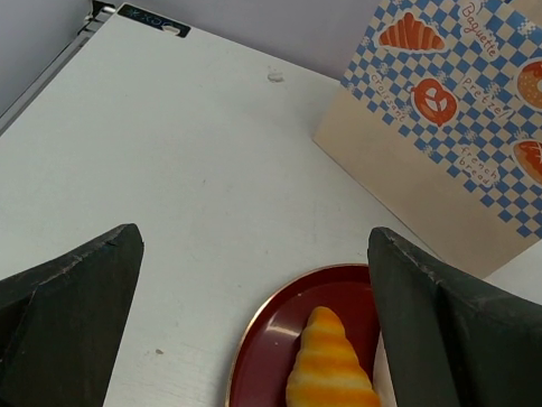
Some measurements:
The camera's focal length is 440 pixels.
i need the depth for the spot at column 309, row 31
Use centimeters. Roughly 66.4 centimeters
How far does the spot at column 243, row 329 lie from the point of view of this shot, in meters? Roughly 0.433 meters
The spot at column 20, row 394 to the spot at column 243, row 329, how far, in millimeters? Roughly 366 millimeters
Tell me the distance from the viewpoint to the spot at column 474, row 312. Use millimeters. Roughly 77 millimeters
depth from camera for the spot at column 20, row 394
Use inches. Roughly 3.1 inches
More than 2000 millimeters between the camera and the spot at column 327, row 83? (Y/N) N
